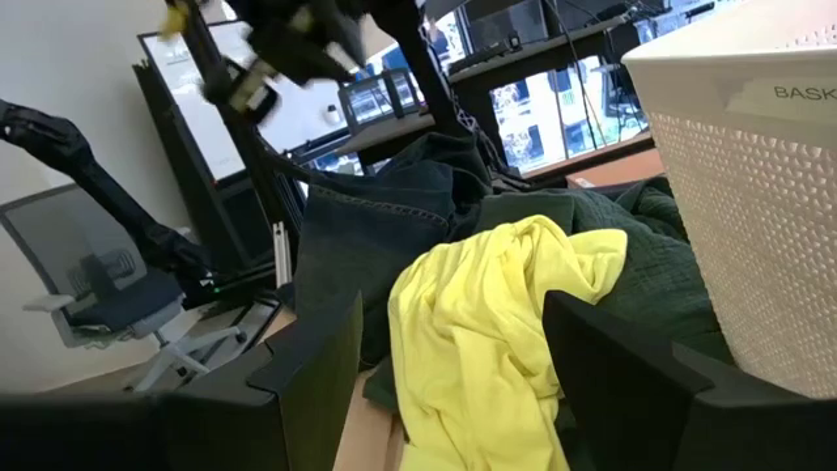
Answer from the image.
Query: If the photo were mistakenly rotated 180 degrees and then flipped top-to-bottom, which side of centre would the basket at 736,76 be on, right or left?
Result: left
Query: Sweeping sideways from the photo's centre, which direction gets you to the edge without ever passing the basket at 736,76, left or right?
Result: left
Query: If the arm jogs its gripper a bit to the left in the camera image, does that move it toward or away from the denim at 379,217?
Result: toward
